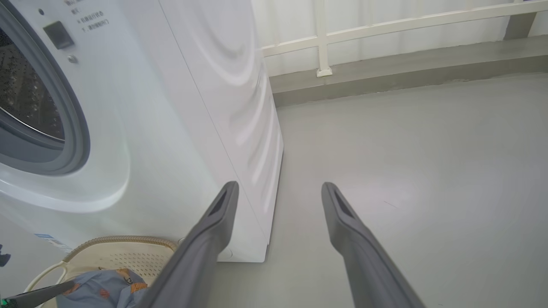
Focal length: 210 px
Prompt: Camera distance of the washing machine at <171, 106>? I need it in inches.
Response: Approx. 8.3 inches.

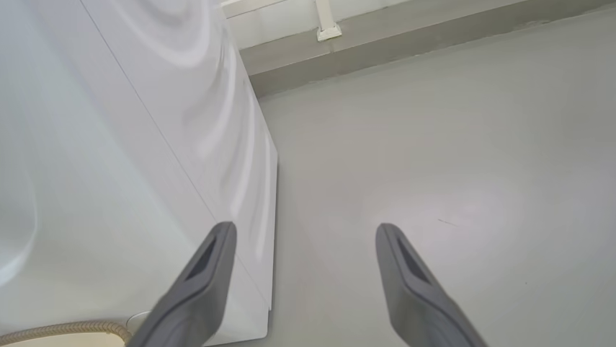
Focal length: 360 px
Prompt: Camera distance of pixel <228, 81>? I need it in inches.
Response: Approx. 22.1 inches.

